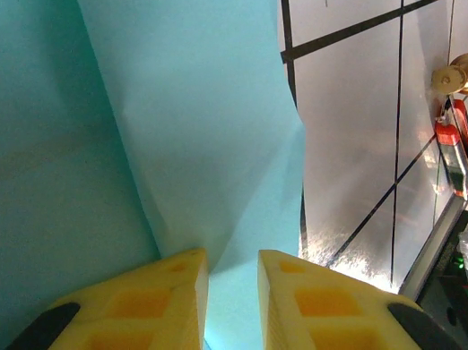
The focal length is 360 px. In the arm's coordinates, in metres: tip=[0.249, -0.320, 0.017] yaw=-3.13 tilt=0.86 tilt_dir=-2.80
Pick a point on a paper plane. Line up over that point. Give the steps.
Paper plane: pixel (192, 100)
Spot straight below the gripper: (213, 257)
Gap right in the image ≈ -0.005 m
Gap up in the image ≈ 0.044 m
Image right, in the arm's axes = (cos(yaw), sin(yaw)) = (cos(-3.13), sin(-3.13)) = (-1.000, -0.012)
Image up, in the arm's axes = (-sin(yaw), cos(yaw)) = (0.012, -1.000)
Move = gap right * image right + gap up * image up = -0.005 * (-1.000, -0.012) + 0.044 * (0.012, -1.000) = (0.006, -0.044) m
Goal = tip + move = (0.249, -0.320) + (0.006, -0.044) = (0.255, -0.364) m
Length of the move = sqrt(0.006^2 + (-0.044)^2) = 0.044 m
Lined up already (within 0.02 m)? 0.044 >= 0.02, so no
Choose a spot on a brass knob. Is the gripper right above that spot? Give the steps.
Brass knob: pixel (460, 73)
Spot straight below the gripper: (213, 257)
Gap right in the image ≈ 0.204 m
Gap up in the image ≈ 0.046 m
Image right, in the arm's axes = (cos(yaw), sin(yaw)) = (cos(-3.13), sin(-3.13)) = (-1.000, -0.012)
Image up, in the arm's axes = (-sin(yaw), cos(yaw)) = (0.012, -1.000)
Move = gap right * image right + gap up * image up = 0.204 * (-1.000, -0.012) + 0.046 * (0.012, -1.000) = (-0.203, -0.048) m
Goal = tip + move = (0.249, -0.320) + (-0.203, -0.048) = (0.046, -0.368) m
Length of the move = sqrt((-0.203)^2 + (-0.048)^2) = 0.209 m
Lined up (within 0.02 m)? 0.209 >= 0.02, so no
